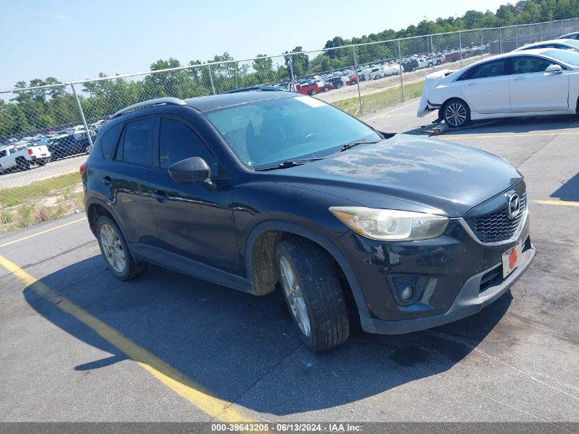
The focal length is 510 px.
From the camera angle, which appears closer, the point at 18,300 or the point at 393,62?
the point at 18,300

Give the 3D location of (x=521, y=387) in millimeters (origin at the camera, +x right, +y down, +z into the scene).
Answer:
(1323, 976, 2917)

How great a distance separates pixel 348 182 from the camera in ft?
11.1

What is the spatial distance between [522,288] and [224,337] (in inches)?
94.3

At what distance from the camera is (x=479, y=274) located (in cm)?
311

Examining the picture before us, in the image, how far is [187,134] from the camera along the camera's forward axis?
435 cm

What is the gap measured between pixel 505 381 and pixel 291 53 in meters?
13.5

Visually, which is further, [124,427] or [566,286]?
[566,286]

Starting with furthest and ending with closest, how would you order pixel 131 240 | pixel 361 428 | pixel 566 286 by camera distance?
1. pixel 131 240
2. pixel 566 286
3. pixel 361 428

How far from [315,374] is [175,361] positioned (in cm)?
114

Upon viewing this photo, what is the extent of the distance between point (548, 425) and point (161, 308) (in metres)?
3.39

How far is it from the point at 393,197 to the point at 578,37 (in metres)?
23.7

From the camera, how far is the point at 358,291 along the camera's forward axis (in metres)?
3.14

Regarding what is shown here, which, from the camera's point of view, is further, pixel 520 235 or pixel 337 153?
pixel 337 153

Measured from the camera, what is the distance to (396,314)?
308cm

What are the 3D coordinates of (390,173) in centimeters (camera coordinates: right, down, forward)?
(70, -30, 354)

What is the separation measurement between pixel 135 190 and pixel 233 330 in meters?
1.72

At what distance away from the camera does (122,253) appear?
566 centimetres

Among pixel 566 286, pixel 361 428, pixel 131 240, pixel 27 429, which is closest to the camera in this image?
pixel 361 428

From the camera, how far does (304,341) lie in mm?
3596

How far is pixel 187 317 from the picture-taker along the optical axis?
4.55 m

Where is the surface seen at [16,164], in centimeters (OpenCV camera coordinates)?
(-793, -151, 1482)

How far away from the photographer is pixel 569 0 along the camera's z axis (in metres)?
58.8
